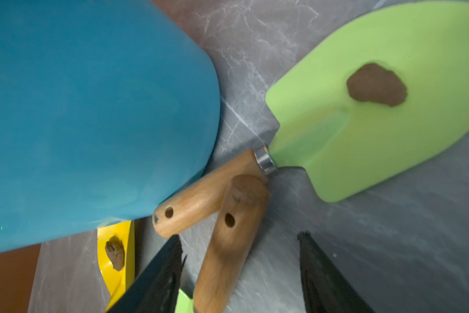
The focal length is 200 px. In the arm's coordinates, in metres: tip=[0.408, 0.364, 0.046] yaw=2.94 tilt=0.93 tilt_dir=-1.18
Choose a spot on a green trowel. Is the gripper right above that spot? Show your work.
Green trowel: pixel (185, 302)
Where the gripper would land: (247, 243)
Gap right in the image: about -0.068 m
Gap up in the image: about -0.049 m
Image right, in the arm's axes = (cos(yaw), sin(yaw)) = (cos(2.94), sin(2.94)) = (-0.980, 0.200)
Image up, in the arm's axes = (-sin(yaw), cos(yaw)) = (-0.200, -0.980)
Move = gap right * image right + gap up * image up = -0.068 * (-0.980, 0.200) + (-0.049) * (-0.200, -0.980) = (0.076, 0.034) m
Goal = tip + move = (0.408, 0.364) + (0.076, 0.034) = (0.484, 0.398) m
Distance to move = sqrt(0.076^2 + 0.034^2) = 0.083 m
Lined up (within 0.02 m)? 0.083 >= 0.02, so no
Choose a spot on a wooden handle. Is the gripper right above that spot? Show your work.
Wooden handle: pixel (224, 235)
Where the gripper would land: (247, 243)
Gap right in the image: about -0.009 m
Gap up in the image: about 0.003 m
Image right, in the arm's axes = (cos(yaw), sin(yaw)) = (cos(2.94), sin(2.94)) = (-0.980, 0.200)
Image up, in the arm's axes = (-sin(yaw), cos(yaw)) = (-0.200, -0.980)
Move = gap right * image right + gap up * image up = -0.009 * (-0.980, 0.200) + 0.003 * (-0.200, -0.980) = (0.008, -0.005) m
Goal = tip + move = (0.408, 0.364) + (0.008, -0.005) = (0.416, 0.359) m
Distance to move = sqrt(0.008^2 + (-0.005)^2) = 0.009 m
Lined up (within 0.02 m)? 0.009 < 0.02, so yes
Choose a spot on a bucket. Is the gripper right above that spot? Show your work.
Bucket: pixel (72, 99)
Where the gripper would land: (247, 243)
Gap right in the image: about -0.032 m
Gap up in the image: about 0.056 m
Image right, in the arm's axes = (cos(yaw), sin(yaw)) = (cos(2.94), sin(2.94)) = (-0.980, 0.200)
Image up, in the arm's axes = (-sin(yaw), cos(yaw)) = (-0.200, -0.980)
Move = gap right * image right + gap up * image up = -0.032 * (-0.980, 0.200) + 0.056 * (-0.200, -0.980) = (0.020, -0.061) m
Goal = tip + move = (0.408, 0.364) + (0.020, -0.061) = (0.428, 0.303) m
Distance to move = sqrt(0.020^2 + (-0.061)^2) = 0.064 m
Lined up (within 0.02 m)? 0.064 >= 0.02, so no
